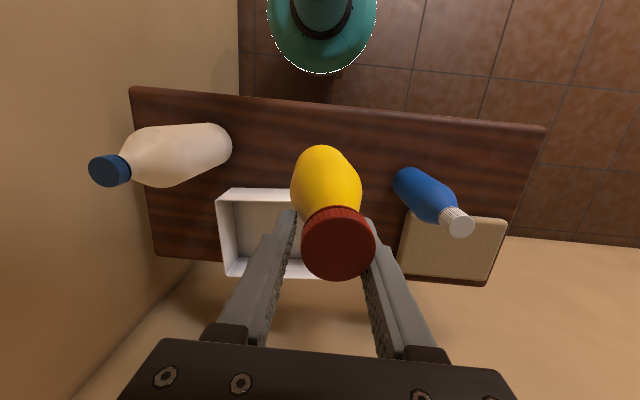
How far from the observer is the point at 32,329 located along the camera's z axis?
15.60 inches

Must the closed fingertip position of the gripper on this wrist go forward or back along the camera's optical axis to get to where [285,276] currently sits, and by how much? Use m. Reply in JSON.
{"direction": "forward", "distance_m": 0.349}

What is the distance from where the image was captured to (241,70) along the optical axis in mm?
1169

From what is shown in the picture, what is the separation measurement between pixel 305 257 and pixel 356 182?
76 millimetres

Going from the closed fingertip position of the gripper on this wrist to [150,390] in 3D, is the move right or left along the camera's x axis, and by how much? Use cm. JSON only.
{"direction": "left", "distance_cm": 3.6}

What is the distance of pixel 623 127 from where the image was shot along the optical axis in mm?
1209

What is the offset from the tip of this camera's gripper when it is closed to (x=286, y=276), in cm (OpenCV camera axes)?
(-7.6, 14.9, 34.9)

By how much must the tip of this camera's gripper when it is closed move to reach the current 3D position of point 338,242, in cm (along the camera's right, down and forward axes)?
(0.4, 0.2, -6.3)

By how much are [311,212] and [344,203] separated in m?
0.018

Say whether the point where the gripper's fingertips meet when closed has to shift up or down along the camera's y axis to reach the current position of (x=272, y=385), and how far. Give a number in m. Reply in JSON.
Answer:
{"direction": "down", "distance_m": 0.021}

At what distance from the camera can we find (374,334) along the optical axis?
9.0 cm

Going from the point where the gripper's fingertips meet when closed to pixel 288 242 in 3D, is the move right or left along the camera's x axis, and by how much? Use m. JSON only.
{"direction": "left", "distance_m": 0.021}

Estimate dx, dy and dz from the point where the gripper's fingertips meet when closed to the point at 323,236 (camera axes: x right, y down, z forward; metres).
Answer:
(-0.002, -0.001, -0.065)

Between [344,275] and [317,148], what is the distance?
0.450ft

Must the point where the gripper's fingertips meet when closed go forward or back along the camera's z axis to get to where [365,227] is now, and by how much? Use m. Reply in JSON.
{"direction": "back", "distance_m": 0.065}

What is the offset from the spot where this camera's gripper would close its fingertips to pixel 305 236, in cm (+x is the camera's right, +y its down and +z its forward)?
(-1.0, -0.1, -6.5)

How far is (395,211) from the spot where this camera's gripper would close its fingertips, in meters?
0.408

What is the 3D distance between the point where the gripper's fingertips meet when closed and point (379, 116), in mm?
374

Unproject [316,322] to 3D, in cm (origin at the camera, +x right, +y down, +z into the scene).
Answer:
(-1.0, 36.3, 70.8)

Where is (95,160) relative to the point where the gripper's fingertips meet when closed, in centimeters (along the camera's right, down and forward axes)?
(-24.0, -5.8, 8.4)
